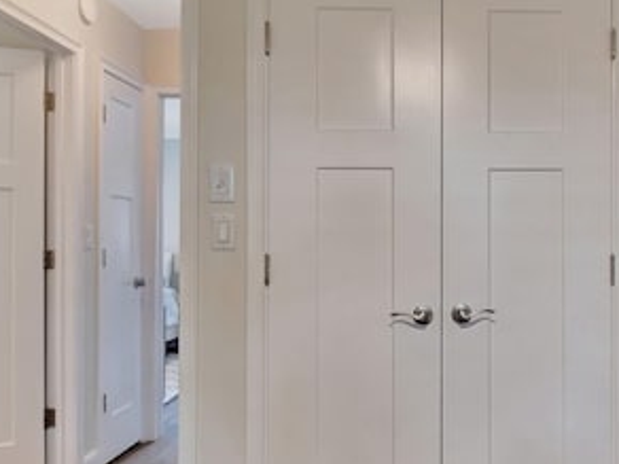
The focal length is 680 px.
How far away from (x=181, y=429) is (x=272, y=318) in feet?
1.50

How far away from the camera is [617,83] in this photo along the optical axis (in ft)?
7.02

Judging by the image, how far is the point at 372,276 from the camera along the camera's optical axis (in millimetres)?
2221

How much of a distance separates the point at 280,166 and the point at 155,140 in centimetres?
228

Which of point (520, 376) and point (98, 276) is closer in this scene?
point (520, 376)

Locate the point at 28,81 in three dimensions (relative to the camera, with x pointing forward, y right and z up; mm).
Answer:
(3572, -1258, 678)

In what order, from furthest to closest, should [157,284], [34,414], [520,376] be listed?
[157,284]
[34,414]
[520,376]

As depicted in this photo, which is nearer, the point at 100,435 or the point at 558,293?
the point at 558,293

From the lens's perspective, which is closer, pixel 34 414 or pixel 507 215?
pixel 507 215

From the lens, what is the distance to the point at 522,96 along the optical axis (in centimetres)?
219

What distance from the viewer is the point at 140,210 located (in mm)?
4336

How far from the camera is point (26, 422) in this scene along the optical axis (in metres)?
3.45

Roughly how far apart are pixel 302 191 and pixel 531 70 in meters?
0.84

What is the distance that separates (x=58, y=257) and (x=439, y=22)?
220 cm

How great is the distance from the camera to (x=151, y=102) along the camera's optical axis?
173 inches

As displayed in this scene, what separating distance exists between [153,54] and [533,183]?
9.37ft

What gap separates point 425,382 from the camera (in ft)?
7.11

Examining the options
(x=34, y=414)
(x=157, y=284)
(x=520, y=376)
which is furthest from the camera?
(x=157, y=284)

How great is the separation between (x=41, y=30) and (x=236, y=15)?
1364mm

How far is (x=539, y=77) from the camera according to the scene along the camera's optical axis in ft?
7.16

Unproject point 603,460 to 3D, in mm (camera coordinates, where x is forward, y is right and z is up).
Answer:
(2061, 961, -753)

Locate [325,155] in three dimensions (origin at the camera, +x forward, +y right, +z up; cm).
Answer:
(227, 6, 24)

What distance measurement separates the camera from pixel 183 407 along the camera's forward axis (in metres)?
2.25
